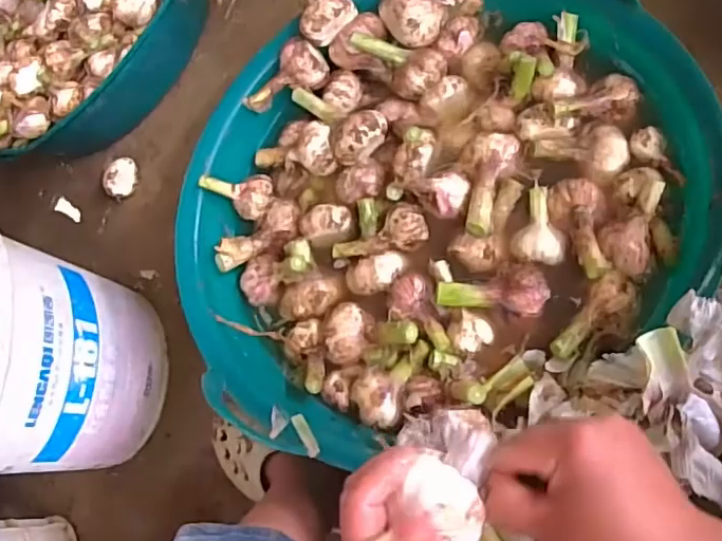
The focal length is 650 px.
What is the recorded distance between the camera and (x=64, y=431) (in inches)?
27.65

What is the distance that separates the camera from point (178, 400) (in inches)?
32.96

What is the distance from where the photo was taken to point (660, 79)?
57.9 cm

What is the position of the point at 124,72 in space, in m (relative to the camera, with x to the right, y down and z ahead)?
(-0.340, -0.290, 0.854)

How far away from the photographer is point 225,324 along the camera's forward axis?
0.660 meters

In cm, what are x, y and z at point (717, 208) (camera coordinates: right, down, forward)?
(30.0, -6.5, 50.0)

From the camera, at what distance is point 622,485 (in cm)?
25.9

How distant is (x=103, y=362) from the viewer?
0.742 meters

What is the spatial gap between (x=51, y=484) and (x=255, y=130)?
0.632 m

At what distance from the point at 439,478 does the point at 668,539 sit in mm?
112

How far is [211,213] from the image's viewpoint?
27.95 inches

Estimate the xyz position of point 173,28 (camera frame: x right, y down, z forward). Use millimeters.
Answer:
(-281, -359, 876)

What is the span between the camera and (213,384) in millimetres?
604

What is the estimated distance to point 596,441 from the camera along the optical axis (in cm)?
27.0
